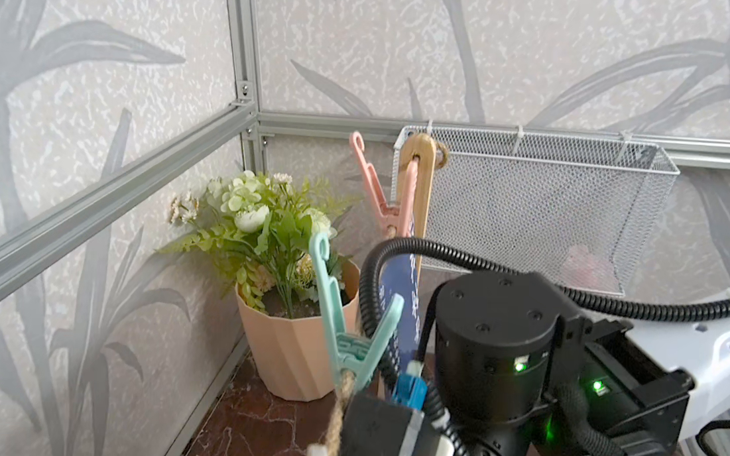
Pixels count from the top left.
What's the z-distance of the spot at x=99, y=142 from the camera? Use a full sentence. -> Along the camera's viewing axis, the spot at x=99, y=142 is 18.5 inches out.
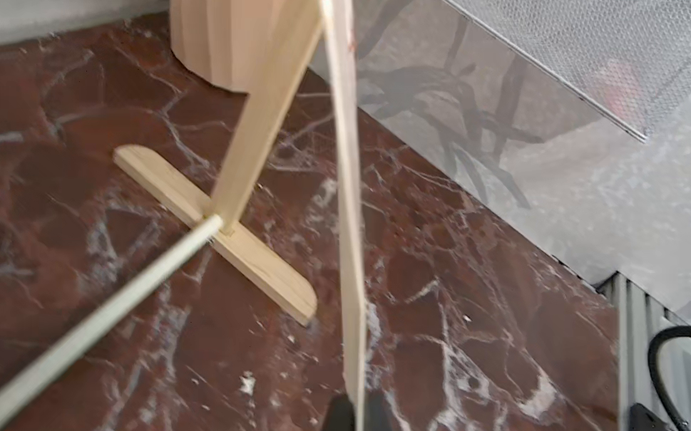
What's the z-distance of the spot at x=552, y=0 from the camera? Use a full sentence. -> Along the camera's viewing axis, the spot at x=552, y=0 is 22.2 inches out.
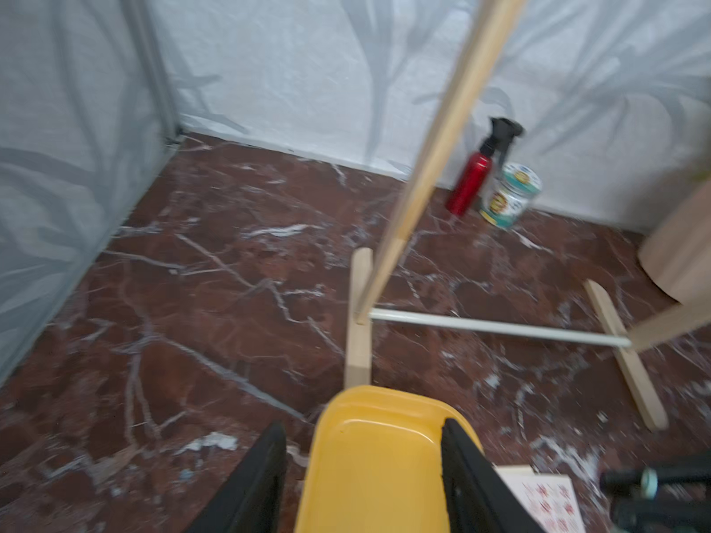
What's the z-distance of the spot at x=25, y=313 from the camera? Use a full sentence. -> Along the camera's viewing axis, the spot at x=25, y=313 is 15.2 inches out.
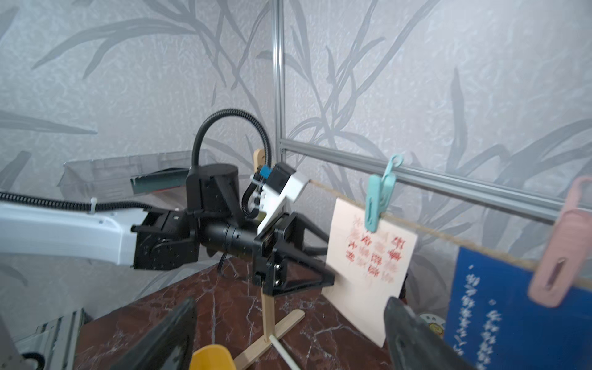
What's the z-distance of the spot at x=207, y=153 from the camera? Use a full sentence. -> Along the camera's viewing axis, the spot at x=207, y=153 is 28.2 inches out.
